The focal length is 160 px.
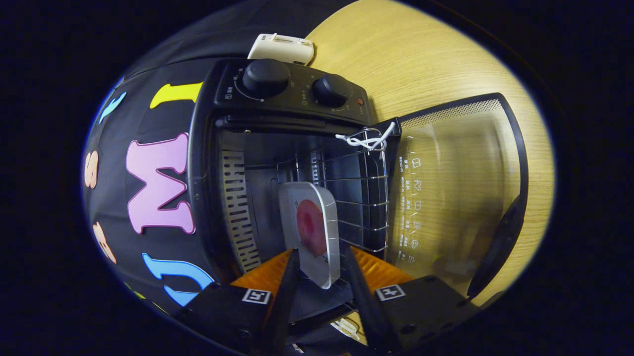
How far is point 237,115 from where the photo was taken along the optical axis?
0.286ft

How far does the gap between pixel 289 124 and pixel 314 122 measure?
22 mm

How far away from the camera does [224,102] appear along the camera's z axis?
7.6cm

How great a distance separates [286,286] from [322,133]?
13.1 centimetres

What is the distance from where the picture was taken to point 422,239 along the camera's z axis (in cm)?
16.2

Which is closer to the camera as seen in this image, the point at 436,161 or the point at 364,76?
the point at 436,161

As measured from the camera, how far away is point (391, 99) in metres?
0.173

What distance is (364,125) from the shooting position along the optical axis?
0.145 m

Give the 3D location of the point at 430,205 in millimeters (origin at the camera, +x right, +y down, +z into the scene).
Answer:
(126, 28, 155)

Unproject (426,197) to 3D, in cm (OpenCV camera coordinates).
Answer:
(12.3, 1.7, 15.9)

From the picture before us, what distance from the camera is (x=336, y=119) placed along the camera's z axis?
12.6 cm

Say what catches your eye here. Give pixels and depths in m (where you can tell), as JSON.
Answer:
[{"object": "wooden table", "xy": [421, 59]}, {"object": "black toaster oven", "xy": [292, 94], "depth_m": 0.101}, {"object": "grey tray", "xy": [327, 232]}, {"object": "wire rack", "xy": [367, 198]}, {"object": "white cord", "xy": [364, 142]}]

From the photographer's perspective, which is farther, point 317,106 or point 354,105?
point 354,105

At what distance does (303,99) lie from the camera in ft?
0.349

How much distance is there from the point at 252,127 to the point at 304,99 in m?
0.047

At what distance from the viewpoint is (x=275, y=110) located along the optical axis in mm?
96

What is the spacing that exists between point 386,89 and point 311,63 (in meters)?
0.271

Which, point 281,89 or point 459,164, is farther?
point 459,164
